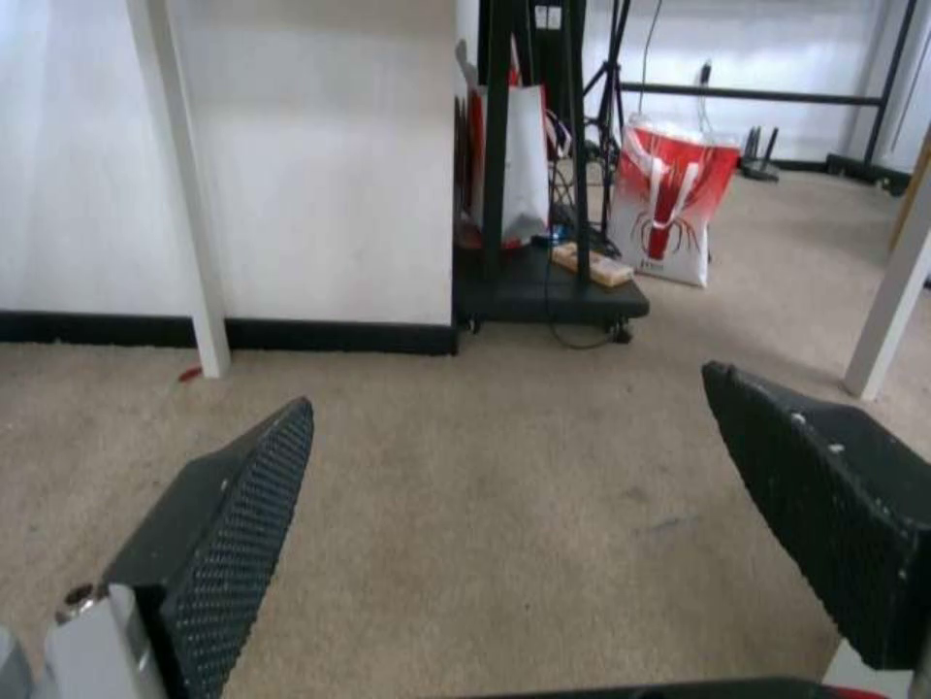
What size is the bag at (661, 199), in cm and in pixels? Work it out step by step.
True size ≈ 24.9 cm
Edge pixels: (615, 188), (712, 213)
Size in pixels = √((712 - 615)² + (213 - 188)²) = 100 px
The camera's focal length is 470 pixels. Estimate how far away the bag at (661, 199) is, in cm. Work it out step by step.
Distance = focal length · true size / size in pixels = 470 · 24.9 / 100 = 117.0 cm
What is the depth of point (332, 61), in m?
0.738
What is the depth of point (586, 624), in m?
0.500
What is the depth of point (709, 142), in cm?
119.0
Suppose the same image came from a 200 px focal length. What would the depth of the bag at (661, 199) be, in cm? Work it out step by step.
Distance = focal length · true size / size in pixels = 200 · 24.9 / 100 = 49.8 cm
